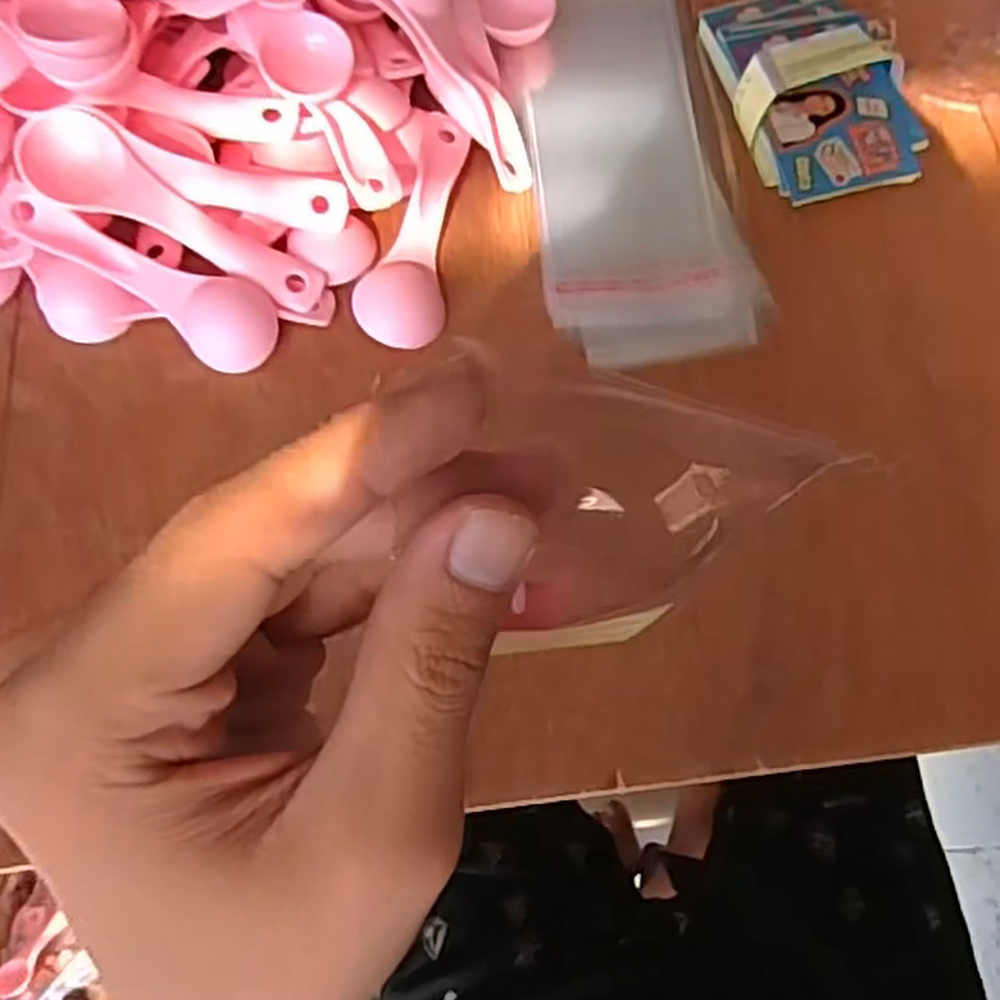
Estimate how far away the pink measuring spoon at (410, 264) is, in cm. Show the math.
Edge pixels: (427, 112), (393, 349)
Real size across the view ≈ 9.9 cm
Size in the image = √((427 − 393)² + (349 − 112)²) = 239 px
Focal length ≈ 900 px
Distance = focal length × real size / size in the image = 900 × 9.9 / 239 = 37.3 cm
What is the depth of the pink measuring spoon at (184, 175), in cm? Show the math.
Edge pixels: (18, 139), (336, 232)
Real size across the view ≈ 12.6 cm
Size in the image = √((336 − 18)² + (232 − 139)²) = 331 px
Distance = focal length × real size / size in the image = 900 × 12.6 / 331 = 34.3 cm
